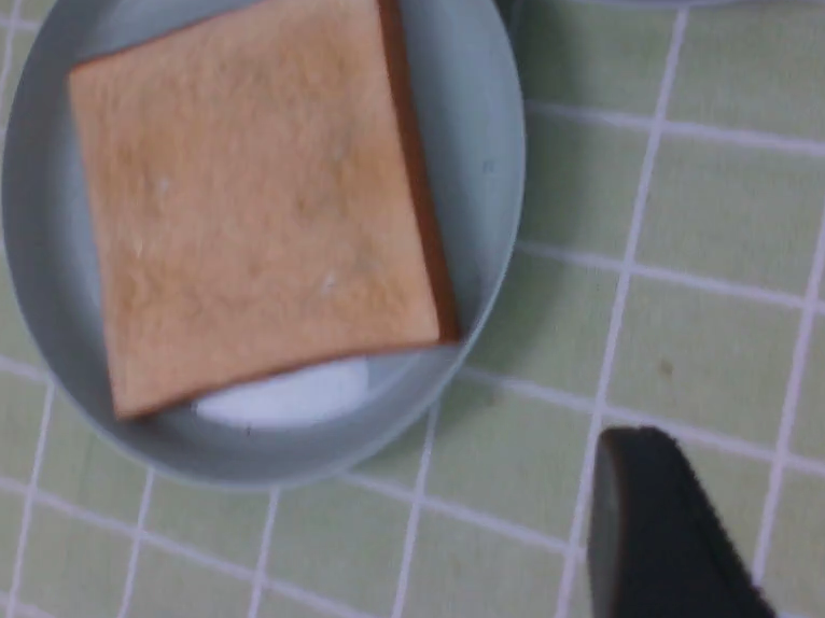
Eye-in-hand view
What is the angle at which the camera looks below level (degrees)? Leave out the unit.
70
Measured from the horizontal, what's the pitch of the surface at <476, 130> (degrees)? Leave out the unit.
16
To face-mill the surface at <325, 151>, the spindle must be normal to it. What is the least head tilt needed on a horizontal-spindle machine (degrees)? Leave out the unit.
86
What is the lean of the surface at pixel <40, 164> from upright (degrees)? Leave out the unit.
42
